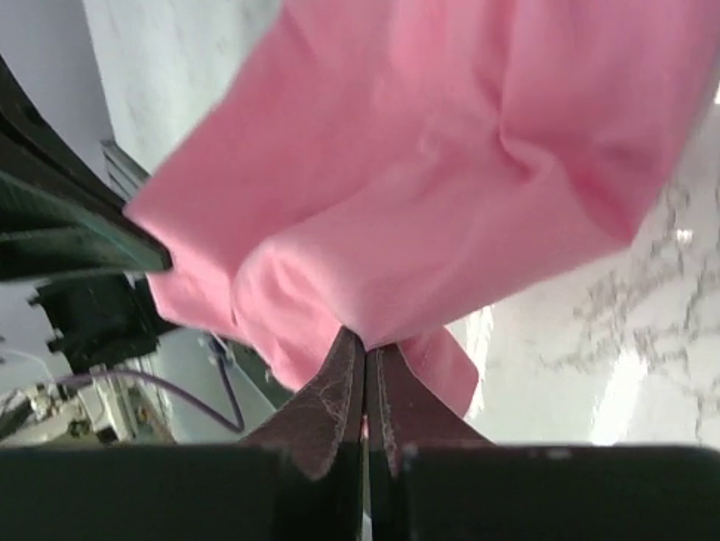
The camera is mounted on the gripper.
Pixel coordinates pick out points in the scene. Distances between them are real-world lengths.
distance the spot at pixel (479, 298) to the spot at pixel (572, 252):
56 millimeters
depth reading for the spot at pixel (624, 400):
225 millimeters
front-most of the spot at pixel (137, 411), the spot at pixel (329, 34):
the spot at pixel (329, 34)
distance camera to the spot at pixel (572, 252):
201 millimeters
